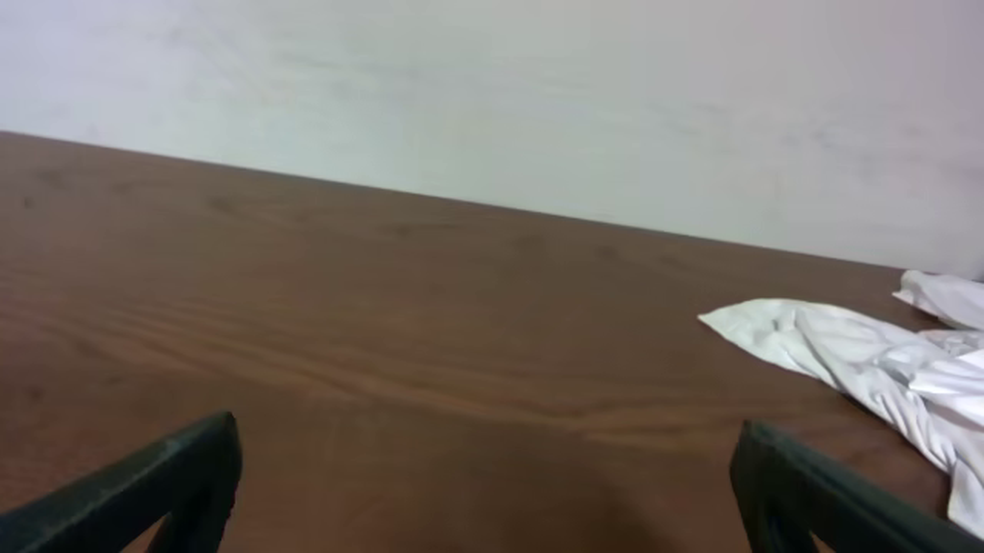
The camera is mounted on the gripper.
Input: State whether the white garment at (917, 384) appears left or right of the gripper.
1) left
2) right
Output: 2
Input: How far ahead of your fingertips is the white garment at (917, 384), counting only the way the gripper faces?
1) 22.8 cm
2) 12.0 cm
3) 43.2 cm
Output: 1
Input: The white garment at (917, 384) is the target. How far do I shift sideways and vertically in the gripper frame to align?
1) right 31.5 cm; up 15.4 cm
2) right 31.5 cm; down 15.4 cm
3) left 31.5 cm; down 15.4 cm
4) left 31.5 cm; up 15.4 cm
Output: 2
